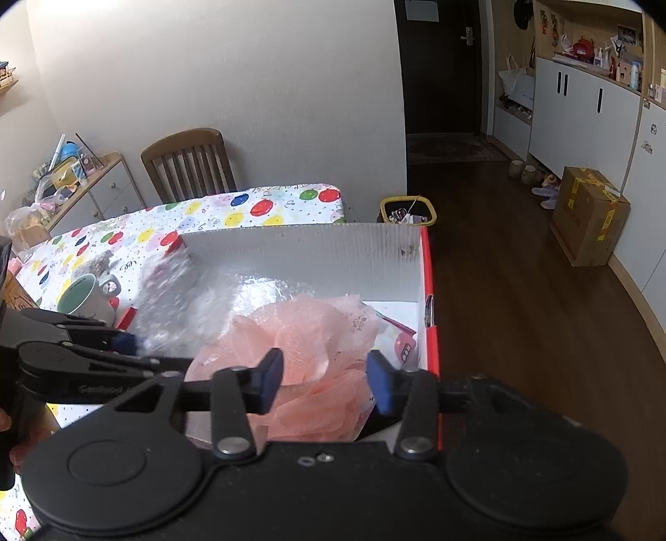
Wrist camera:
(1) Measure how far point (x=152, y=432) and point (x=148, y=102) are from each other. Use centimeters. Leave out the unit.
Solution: 139.0
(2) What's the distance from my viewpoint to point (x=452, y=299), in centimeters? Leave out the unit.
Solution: 122.1
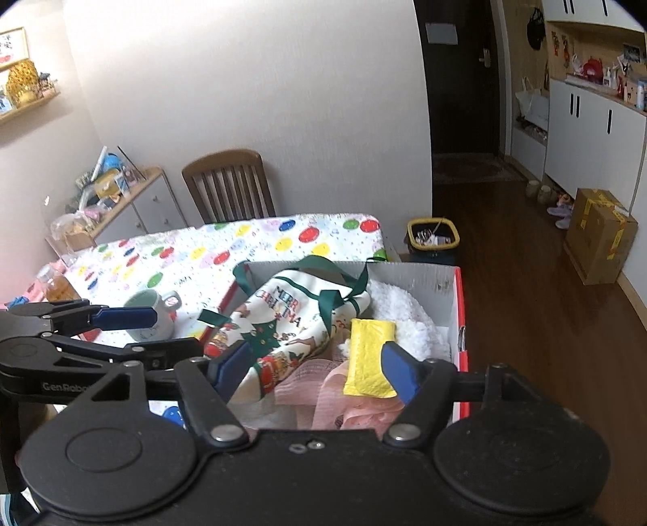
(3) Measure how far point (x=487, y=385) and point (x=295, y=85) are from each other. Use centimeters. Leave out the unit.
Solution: 123.3
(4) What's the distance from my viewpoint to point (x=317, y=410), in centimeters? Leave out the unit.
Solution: 22.7
